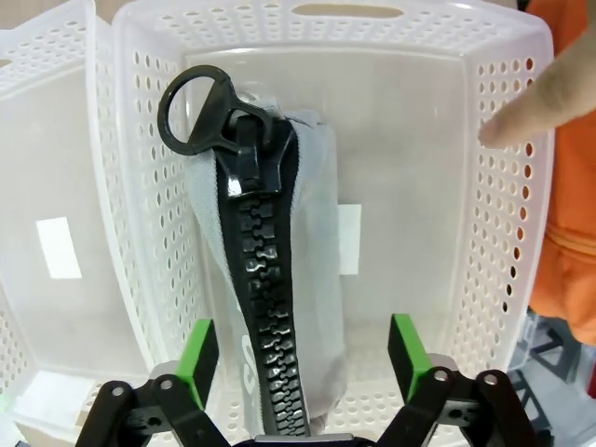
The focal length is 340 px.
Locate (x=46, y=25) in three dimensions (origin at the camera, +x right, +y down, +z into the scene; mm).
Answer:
(-128, -102, 112)

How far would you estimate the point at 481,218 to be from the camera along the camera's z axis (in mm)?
205

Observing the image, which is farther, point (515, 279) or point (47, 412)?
point (47, 412)

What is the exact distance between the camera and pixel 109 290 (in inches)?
9.06

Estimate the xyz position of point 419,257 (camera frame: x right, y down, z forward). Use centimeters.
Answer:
(8.6, 2.1, 23.0)

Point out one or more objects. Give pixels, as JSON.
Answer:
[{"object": "pouch", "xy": [309, 264]}]

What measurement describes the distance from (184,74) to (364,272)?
0.554 ft

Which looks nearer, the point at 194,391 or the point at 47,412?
the point at 194,391

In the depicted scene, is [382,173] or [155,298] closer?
[155,298]

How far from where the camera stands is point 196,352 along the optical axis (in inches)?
4.55

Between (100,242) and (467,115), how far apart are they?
0.898 ft

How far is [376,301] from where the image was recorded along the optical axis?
0.239m

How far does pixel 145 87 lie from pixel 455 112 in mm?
187

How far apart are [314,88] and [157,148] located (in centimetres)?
9.9

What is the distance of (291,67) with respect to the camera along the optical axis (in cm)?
19.0

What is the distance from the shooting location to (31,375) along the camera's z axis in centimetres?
24.2

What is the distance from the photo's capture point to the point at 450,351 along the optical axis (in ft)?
0.807

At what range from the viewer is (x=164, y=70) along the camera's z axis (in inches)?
6.10
